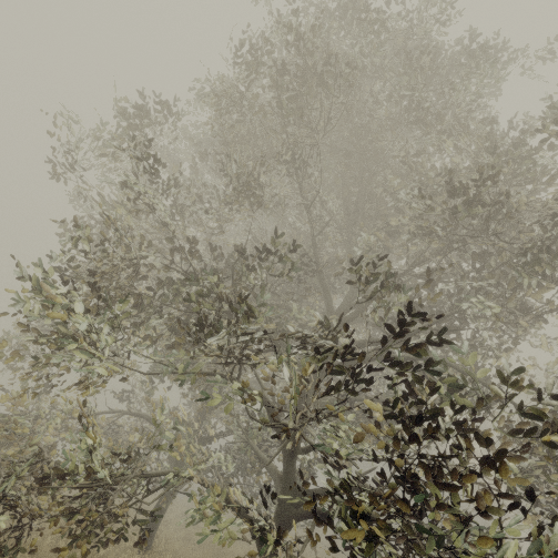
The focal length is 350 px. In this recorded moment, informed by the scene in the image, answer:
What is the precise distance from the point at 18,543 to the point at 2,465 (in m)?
1.74

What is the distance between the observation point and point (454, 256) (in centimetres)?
1164

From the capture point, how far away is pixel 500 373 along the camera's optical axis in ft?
10.5

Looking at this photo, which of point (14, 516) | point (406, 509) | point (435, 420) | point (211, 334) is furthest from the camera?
point (14, 516)

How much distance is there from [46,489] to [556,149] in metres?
11.3

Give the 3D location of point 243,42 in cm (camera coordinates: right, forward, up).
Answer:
(-74, 782, 491)

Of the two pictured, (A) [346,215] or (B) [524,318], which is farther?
(A) [346,215]

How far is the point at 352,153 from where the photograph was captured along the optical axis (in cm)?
991

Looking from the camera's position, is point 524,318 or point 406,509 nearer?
point 406,509

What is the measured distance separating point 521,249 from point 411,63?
17.2ft

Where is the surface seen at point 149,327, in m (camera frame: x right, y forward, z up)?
(-2.60, 7.10, -1.00)

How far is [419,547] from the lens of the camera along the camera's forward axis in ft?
9.73

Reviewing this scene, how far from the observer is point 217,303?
5169 mm

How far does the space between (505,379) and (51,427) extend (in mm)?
7313

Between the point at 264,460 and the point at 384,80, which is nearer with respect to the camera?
the point at 264,460

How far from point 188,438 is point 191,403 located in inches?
165

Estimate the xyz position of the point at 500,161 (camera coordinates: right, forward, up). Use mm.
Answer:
(4828, 7870, 2531)

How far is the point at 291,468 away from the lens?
6874 mm

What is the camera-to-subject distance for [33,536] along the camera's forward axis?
907 centimetres

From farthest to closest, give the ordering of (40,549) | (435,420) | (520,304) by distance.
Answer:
(40,549) → (520,304) → (435,420)

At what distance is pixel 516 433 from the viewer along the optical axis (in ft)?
10.3

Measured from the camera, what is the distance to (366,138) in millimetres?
9507

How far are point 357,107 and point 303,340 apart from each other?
284 inches
